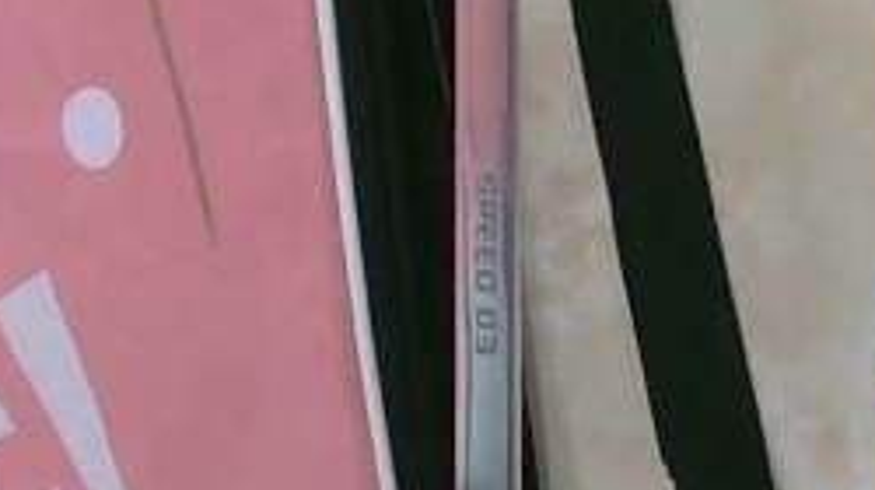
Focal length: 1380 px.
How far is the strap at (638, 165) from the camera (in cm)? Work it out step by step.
True span ≈ 1.8 cm
Edges: (602, 173), (701, 152)
Span in pixels = √((701 − 602)² + (173 − 152)²) = 101 px
Distance = focal length × true span / span in pixels = 1380 × 1.8 / 101 = 24.6 cm
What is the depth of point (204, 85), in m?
0.250
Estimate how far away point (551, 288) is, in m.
0.256
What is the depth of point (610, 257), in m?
0.250
